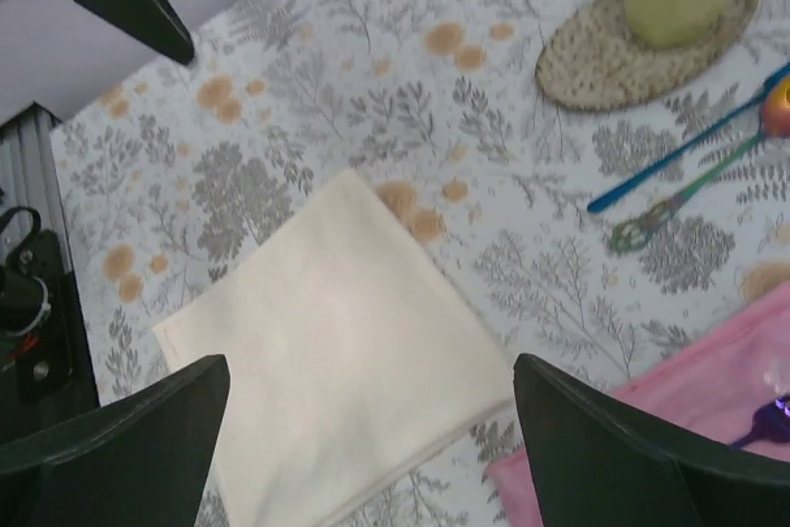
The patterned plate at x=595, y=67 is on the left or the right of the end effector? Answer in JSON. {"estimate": "right"}
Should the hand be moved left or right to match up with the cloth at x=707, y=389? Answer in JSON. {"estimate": "right"}
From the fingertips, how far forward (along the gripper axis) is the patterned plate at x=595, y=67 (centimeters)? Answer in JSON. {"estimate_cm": 34.5}
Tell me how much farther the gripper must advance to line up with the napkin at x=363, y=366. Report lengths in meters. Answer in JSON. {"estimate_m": 0.142}
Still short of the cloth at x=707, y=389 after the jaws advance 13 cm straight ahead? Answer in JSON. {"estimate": false}
